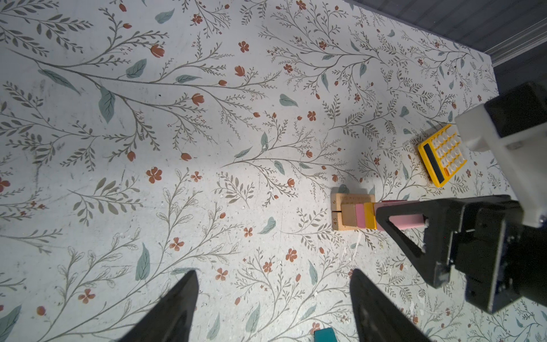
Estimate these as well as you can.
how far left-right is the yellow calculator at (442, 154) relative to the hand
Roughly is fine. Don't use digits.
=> Right by thirteen inches.
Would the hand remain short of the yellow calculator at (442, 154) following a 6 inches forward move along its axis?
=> Yep.
